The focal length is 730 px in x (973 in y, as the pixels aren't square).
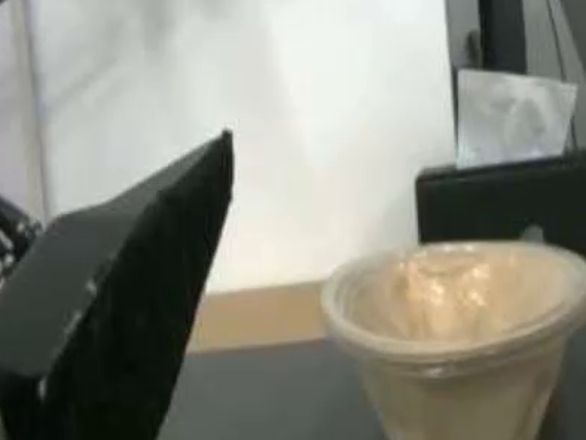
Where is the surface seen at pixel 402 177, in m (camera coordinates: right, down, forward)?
(0.141, -0.041, 0.922)

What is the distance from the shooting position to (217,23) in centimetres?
96.6

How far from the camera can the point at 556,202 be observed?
0.701 metres

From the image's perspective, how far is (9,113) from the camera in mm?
1004

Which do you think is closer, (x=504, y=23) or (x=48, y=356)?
(x=48, y=356)

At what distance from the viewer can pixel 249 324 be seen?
0.780 metres

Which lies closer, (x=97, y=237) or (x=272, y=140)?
(x=97, y=237)

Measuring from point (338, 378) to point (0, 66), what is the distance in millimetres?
644

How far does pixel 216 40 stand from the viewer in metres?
0.968

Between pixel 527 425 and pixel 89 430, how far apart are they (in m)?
0.299

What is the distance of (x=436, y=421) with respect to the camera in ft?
1.108

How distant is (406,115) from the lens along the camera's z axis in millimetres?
915

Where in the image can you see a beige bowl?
(461,353)

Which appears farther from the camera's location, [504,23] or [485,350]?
[504,23]

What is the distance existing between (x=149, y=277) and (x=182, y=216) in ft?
0.038

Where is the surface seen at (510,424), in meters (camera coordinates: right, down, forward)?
(0.106, 0.075, 0.342)

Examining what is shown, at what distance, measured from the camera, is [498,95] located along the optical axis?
746 millimetres

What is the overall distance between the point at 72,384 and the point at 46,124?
3.249 feet
